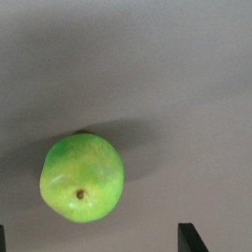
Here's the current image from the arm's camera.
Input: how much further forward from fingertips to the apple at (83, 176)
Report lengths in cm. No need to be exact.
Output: 9
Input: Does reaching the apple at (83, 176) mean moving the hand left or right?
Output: left
